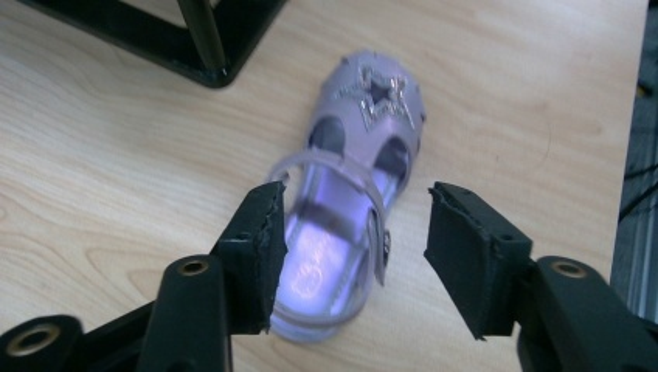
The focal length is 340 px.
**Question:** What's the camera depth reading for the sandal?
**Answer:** approx. 19.2 cm

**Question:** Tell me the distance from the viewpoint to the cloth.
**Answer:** can't see any cloth

